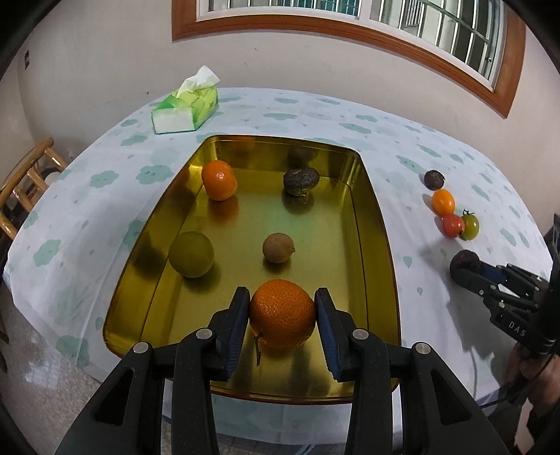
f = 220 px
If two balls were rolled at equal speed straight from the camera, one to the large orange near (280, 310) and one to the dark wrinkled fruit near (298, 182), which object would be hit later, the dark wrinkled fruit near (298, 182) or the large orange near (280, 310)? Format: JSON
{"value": "the dark wrinkled fruit"}
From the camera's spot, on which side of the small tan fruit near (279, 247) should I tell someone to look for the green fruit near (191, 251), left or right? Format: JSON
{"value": "left"}
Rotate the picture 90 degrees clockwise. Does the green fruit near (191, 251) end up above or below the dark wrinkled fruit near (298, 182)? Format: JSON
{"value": "above"}
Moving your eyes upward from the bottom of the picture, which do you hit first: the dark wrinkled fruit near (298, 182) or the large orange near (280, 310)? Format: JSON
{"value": "the large orange"}
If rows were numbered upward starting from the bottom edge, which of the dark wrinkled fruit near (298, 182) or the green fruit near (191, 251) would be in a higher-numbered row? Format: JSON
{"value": "the dark wrinkled fruit"}
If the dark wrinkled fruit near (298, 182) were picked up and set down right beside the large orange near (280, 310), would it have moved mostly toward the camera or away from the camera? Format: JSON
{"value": "toward the camera"}
